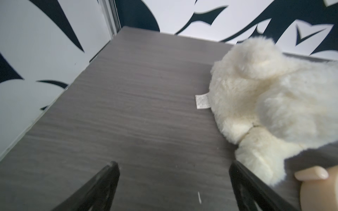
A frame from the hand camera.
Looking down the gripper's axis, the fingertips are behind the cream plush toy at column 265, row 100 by 3.0 cm.
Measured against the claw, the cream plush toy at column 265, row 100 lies right.
